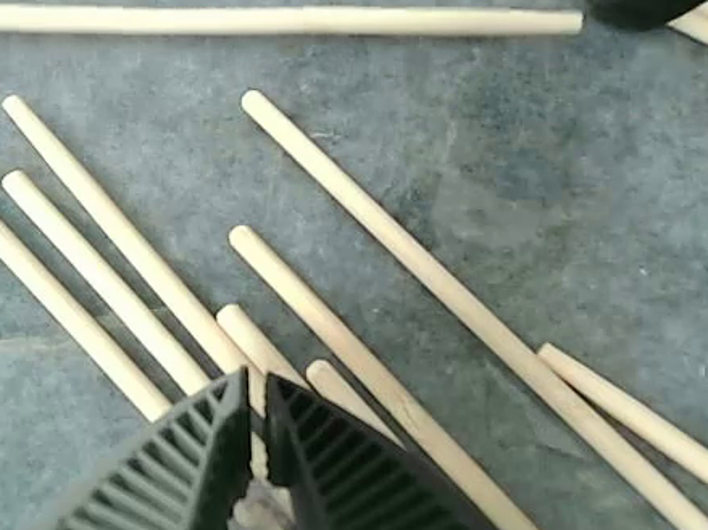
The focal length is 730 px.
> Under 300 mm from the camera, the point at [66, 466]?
yep
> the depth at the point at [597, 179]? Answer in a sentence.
The depth of the point at [597, 179] is 165 mm.
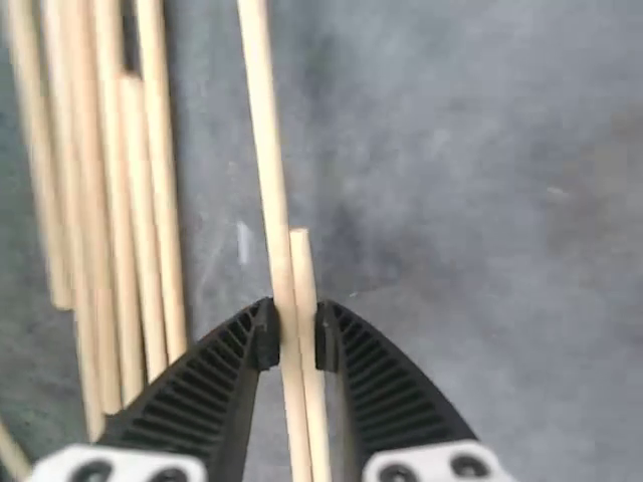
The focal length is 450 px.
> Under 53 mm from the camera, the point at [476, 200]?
nope
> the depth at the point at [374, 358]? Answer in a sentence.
The depth of the point at [374, 358] is 105 mm.
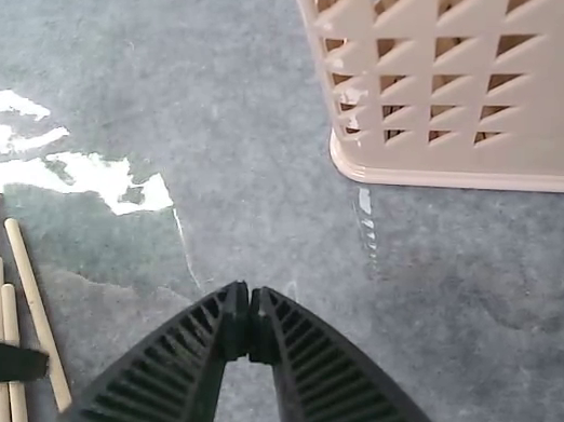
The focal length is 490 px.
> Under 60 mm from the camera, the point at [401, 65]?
nope
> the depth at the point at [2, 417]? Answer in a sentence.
The depth of the point at [2, 417] is 204 mm.
